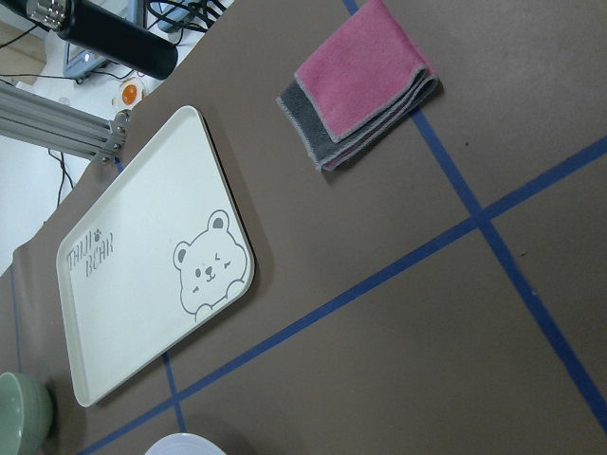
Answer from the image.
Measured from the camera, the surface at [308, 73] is 0.43 meters away.
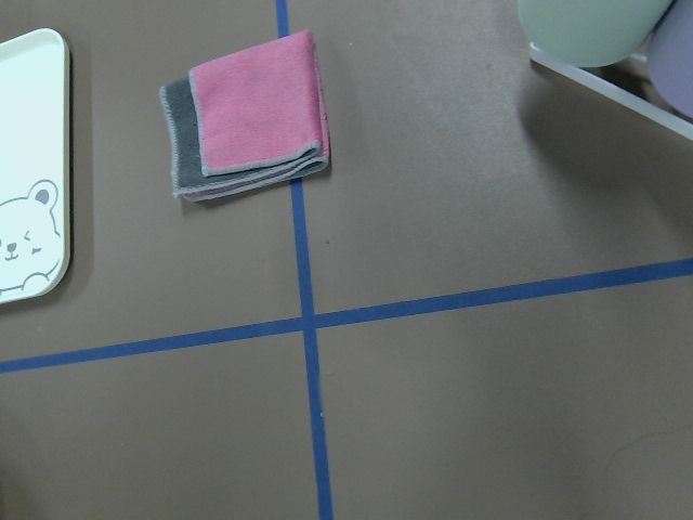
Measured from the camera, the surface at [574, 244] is 0.32 meters away.
